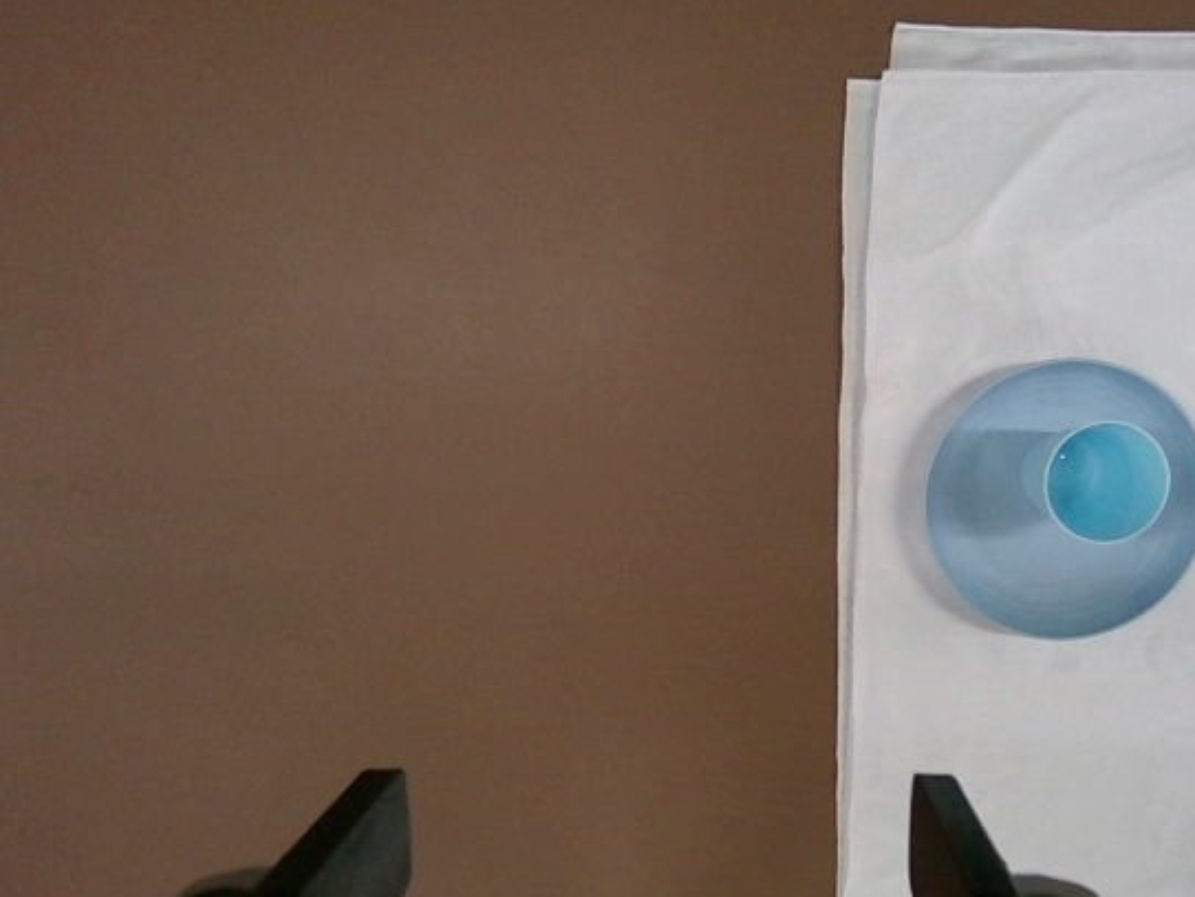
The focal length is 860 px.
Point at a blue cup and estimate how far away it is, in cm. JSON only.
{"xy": [1099, 479], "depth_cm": 58.6}
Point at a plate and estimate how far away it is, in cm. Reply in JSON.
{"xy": [1046, 585], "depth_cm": 61.6}
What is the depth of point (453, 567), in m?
0.649
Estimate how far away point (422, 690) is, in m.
0.664
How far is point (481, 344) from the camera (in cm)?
62.4
